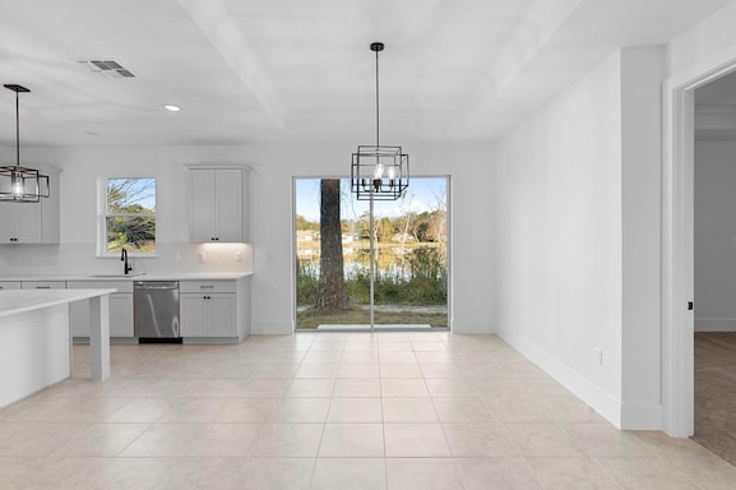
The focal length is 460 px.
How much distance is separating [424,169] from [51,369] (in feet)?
16.1

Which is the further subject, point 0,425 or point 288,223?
point 288,223

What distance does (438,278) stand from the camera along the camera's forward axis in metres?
6.78

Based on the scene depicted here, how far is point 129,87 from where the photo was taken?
4075 millimetres

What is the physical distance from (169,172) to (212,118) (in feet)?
6.12

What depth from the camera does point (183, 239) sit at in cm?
654

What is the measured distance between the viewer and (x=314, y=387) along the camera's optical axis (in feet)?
13.8

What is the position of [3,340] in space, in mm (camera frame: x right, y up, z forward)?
(-2984, -777, 3777)

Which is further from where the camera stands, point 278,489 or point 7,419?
point 7,419

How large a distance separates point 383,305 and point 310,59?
3.85 metres

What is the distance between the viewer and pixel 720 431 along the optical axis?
3178mm

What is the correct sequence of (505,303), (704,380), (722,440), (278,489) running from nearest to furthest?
(278,489)
(722,440)
(704,380)
(505,303)

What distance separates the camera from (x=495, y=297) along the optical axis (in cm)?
650

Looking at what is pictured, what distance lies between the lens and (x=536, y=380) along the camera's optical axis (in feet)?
14.2

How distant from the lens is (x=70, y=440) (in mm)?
3118

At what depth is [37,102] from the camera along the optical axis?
14.8 feet

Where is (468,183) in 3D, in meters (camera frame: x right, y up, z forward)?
(1.43, 0.88, 6.51)

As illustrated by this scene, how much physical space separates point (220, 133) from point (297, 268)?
216 centimetres

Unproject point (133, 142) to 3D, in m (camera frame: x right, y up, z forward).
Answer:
(-3.20, 1.40, 6.26)

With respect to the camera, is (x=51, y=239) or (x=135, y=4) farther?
(x=51, y=239)

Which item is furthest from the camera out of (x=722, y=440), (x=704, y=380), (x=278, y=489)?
(x=704, y=380)

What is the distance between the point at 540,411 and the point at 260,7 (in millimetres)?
3573

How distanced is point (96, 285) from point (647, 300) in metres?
6.05
